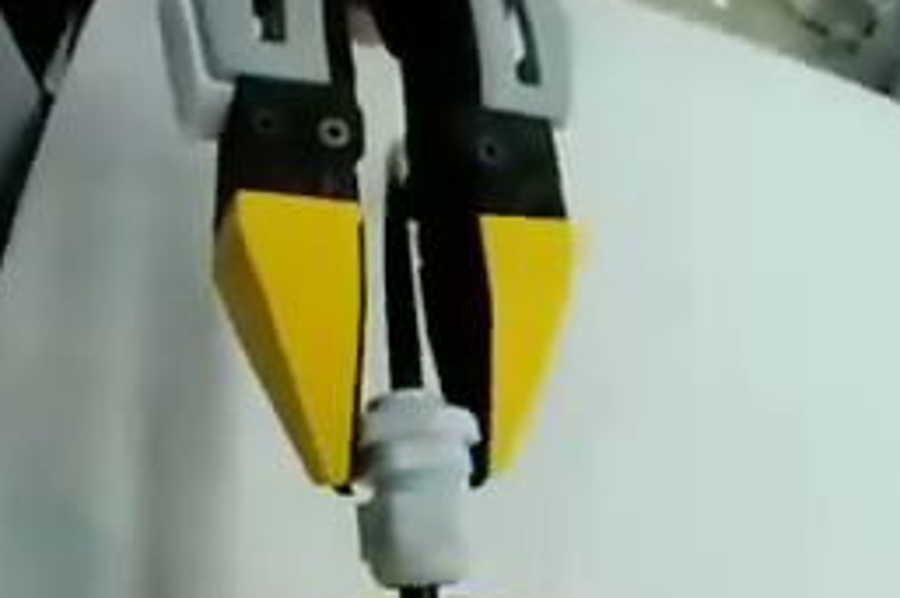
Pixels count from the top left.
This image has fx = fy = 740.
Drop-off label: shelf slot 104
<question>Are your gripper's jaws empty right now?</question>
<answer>No, there is a pale grey fitting between the tips of your jaws.</answer>
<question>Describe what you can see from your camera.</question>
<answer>Your two gripper fingers, with yellow and black tips, reach down from the top of the view. Between their tips is a pale grey, ribbed fitting with a black cable running through it. Behind them is a plain, pale surface, with some blurry clutter at the top right corner.</answer>
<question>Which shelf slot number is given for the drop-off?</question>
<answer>Slot 104</answer>
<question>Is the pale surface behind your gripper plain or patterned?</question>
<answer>Plain, with soft shadows</answer>
